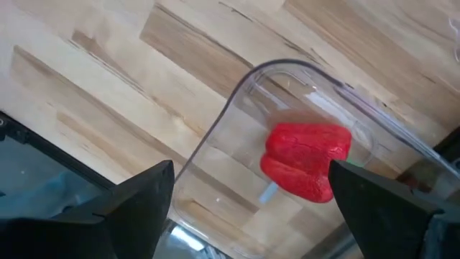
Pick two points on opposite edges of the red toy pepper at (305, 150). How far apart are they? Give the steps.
Real span ≈ 6.5 cm
Edges: (291, 192), (315, 124)
Span in pixels = sqrt((315 - 291)^2 + (192 - 124)^2) = 72 px
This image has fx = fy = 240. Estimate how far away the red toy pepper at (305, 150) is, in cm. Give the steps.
Distance = focal length * real span / span in pixels = 240 * 6.5 / 72 = 21.7 cm
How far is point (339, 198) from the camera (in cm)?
9.9
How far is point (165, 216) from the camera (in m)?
0.095
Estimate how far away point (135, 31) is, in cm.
23.4
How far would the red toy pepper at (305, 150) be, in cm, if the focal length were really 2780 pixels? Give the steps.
Distance = focal length * real span / span in pixels = 2780 * 6.5 / 72 = 251.0 cm
